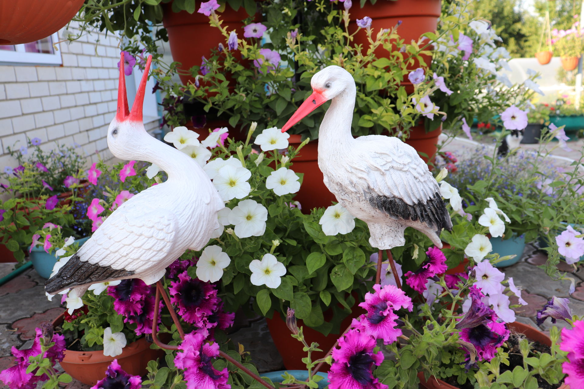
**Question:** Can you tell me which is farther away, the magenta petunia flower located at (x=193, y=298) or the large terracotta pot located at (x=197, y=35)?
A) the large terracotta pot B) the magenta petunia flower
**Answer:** A

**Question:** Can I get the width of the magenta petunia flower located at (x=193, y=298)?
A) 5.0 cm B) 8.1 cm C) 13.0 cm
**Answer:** B

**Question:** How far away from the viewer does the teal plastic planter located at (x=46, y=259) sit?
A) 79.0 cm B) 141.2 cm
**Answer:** B

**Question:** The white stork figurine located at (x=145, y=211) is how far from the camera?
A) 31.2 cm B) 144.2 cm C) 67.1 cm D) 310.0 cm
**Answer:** C

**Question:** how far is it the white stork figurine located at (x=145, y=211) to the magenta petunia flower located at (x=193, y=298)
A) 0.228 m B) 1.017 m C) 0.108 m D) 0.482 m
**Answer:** A

